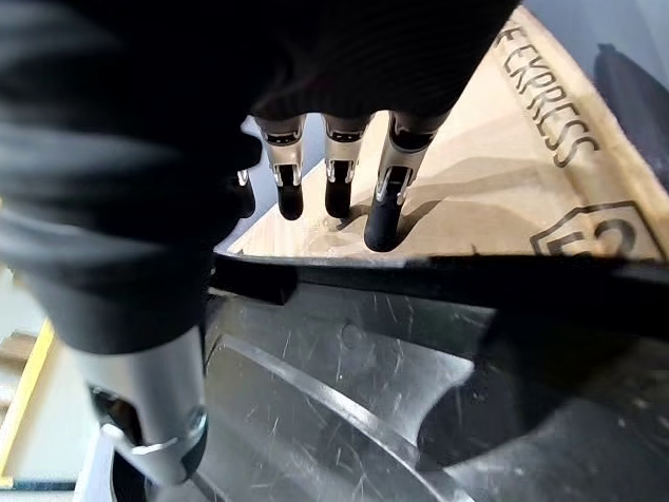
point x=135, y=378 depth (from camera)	6.1 centimetres
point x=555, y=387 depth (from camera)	9.1 centimetres
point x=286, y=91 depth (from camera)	6.8 centimetres
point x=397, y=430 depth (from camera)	10.5 centimetres
